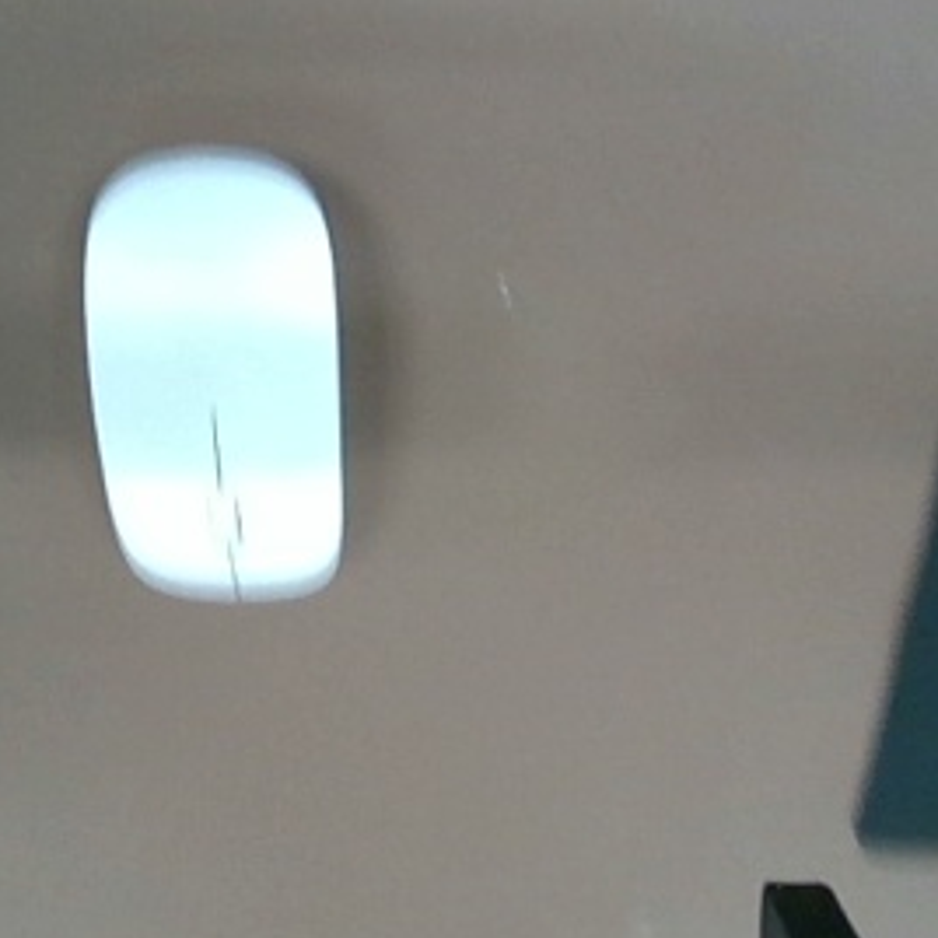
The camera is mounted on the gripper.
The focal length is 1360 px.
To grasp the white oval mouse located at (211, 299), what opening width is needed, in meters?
0.059 m
